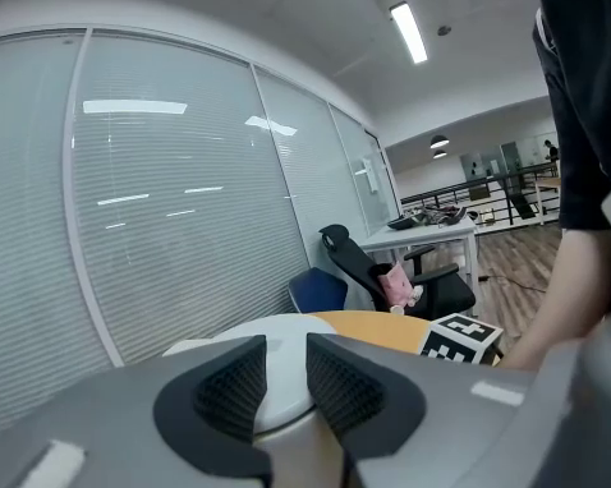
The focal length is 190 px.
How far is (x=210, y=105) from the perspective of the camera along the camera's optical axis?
2.754 ft

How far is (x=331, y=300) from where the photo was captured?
1.108 meters

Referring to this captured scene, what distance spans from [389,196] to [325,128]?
6.257ft

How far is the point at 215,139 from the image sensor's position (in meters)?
0.850

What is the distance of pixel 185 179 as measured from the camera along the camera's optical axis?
0.720 m

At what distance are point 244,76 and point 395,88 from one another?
11.914 ft

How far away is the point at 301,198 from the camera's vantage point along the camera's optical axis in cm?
128.7

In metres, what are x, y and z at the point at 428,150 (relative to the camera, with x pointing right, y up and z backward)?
(2.736, 2.057, -3.628)

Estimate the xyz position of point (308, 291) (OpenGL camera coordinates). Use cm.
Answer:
(1.9, -26.7, -105.3)

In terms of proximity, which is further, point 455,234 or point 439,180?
point 439,180

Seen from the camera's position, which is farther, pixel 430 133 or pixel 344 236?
pixel 430 133

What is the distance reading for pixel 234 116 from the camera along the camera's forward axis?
0.956 m

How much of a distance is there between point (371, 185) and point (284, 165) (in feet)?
5.453

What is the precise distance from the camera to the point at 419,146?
11.643 ft

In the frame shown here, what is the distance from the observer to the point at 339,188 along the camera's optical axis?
1.751 metres

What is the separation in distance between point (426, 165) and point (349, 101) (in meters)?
2.413

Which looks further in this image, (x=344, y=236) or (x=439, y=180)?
(x=439, y=180)

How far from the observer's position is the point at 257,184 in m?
1.019

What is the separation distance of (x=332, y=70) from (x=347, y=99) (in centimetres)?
51.7

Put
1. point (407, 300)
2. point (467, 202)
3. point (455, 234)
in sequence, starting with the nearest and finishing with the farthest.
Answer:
point (407, 300), point (455, 234), point (467, 202)

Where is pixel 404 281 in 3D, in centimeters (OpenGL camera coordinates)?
(65.6, -24.9, -119.5)

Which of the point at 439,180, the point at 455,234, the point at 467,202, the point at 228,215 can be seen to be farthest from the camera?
the point at 439,180

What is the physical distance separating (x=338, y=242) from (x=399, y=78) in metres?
3.899
